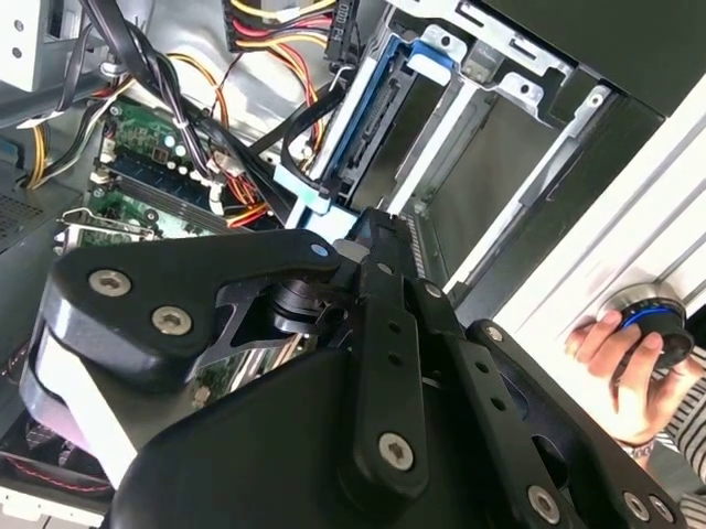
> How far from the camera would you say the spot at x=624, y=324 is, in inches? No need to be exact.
15 inches
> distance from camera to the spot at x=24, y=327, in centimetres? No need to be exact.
36 centimetres
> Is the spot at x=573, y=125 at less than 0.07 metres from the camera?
nope
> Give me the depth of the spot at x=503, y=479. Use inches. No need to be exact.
3 inches
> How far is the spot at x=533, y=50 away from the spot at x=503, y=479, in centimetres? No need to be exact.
14 centimetres
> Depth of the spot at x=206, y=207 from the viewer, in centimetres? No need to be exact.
32 centimetres
